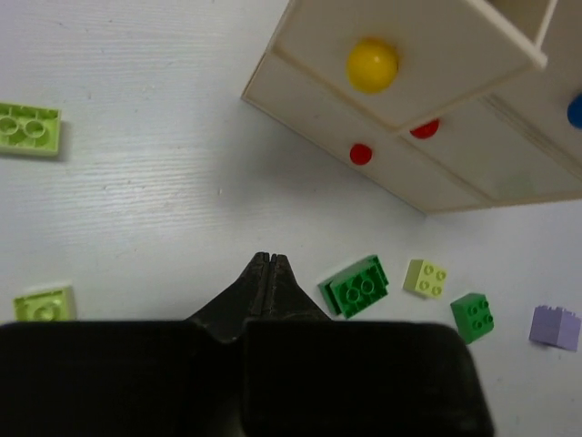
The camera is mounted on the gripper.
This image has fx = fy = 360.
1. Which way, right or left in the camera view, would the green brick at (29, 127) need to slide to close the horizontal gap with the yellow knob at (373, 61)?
Right.
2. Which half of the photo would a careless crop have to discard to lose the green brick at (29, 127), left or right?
Left.
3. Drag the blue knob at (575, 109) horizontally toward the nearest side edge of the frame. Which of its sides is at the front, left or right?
Right.
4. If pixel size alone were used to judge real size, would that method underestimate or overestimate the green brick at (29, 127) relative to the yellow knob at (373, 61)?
Underestimate.
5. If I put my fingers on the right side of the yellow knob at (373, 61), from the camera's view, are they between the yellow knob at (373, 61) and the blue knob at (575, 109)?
Yes.
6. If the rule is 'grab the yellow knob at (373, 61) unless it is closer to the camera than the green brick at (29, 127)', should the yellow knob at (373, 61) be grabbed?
No.
